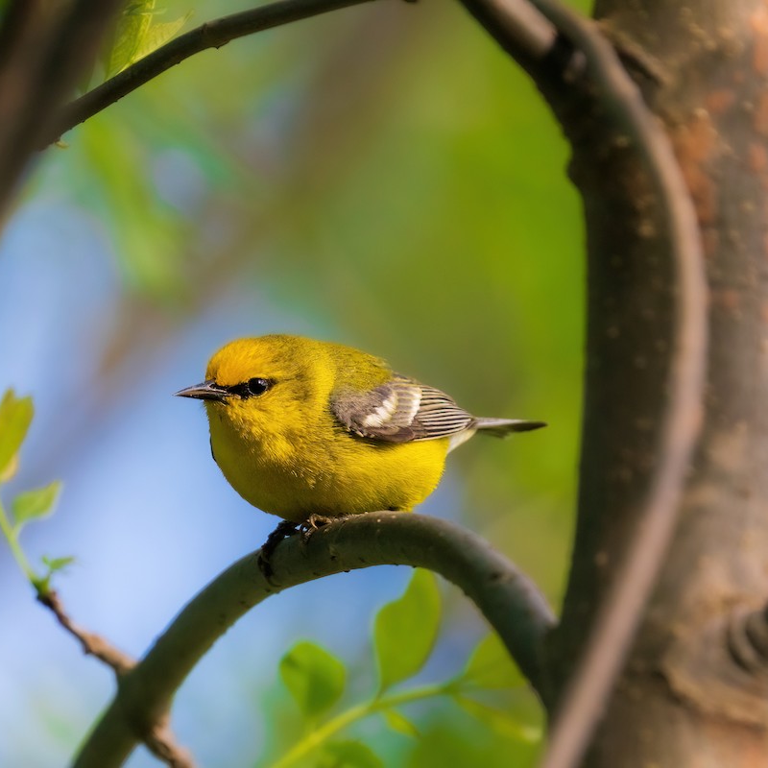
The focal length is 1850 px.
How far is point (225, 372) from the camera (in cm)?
81.5
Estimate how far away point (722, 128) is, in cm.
46.5
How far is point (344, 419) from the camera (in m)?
0.806
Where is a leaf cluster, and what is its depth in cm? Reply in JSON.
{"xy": [23, 500], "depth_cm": 56.3}
